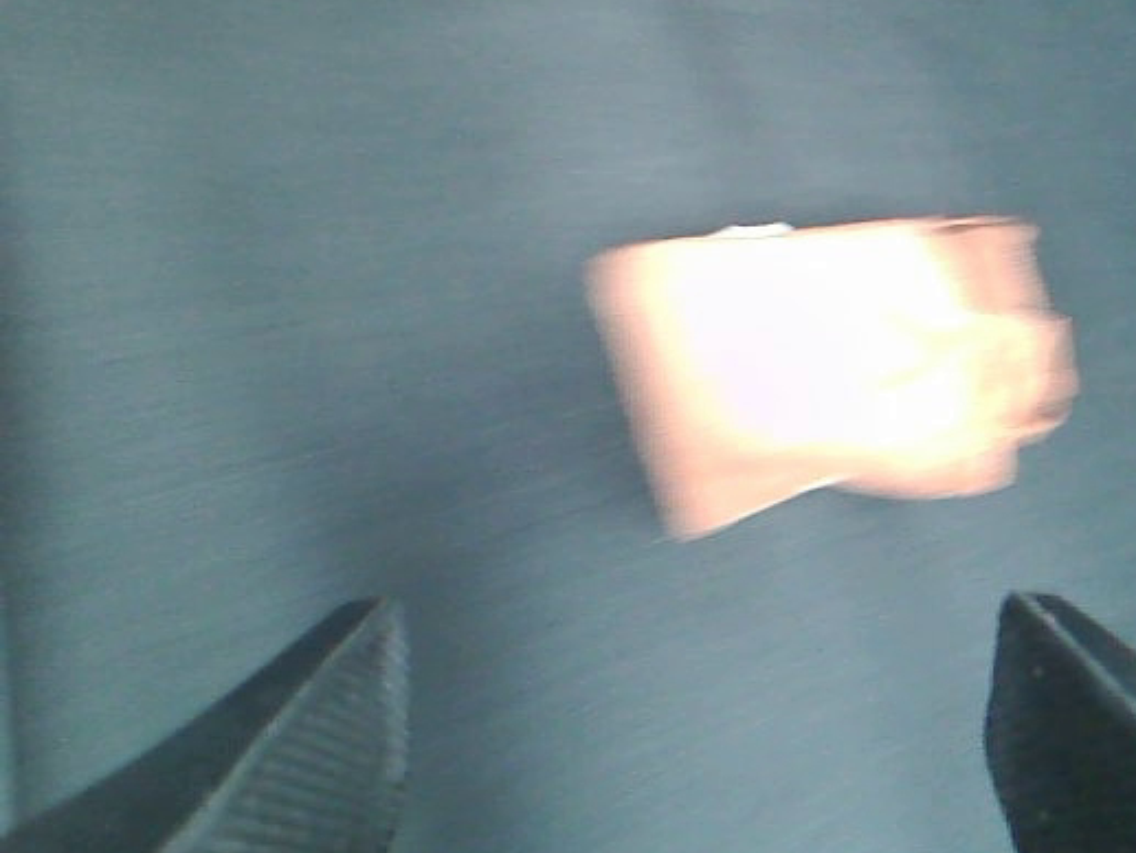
Taking its longest dimension, the towel @ (838, 370) measures about 20.5 centimetres.
The breadth of the towel @ (838, 370) is about 11.3 centimetres.
The towel @ (838, 370) is at a depth of 45.5 centimetres.
